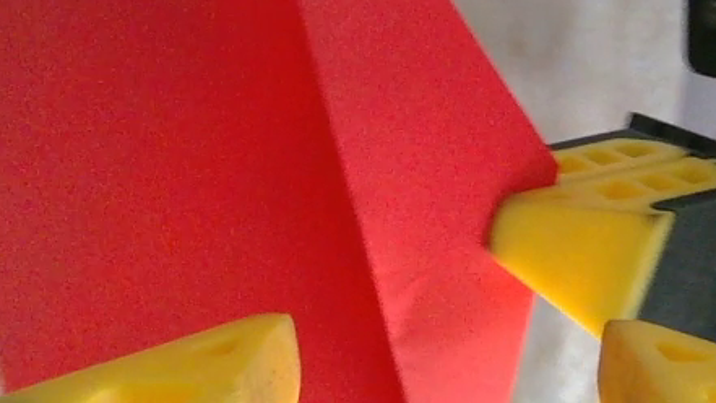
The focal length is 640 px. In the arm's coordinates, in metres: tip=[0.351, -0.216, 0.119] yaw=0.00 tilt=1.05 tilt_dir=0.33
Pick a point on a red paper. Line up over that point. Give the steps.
Red paper: at (179, 192)
Going straight down, the gripper lands at: (63, 222)
Offset right in the image ≈ 0.029 m
Offset up in the image ≈ 0.000 m
Image right, in the arm's axes = (cos(yaw), sin(yaw)) = (cos(0.00), sin(0.00)) = (1.000, 0.000)
Image up, in the arm's axes = (-sin(yaw), cos(yaw)) = (0.000, 1.000)
Move = offset right × image right + offset up × image up = 0.029 × (1.000, 0.000) + 0.000 × (0.000, 1.000) = (0.029, 0.000) m
Goal = tip + move = (0.351, -0.216) + (0.029, 0.000) = (0.380, -0.216) m
Length of the move = √(0.029² + 0.000²) = 0.029 m
Lined up to begin with (within 0.02 m)? 0.029 ≥ 0.02, so no
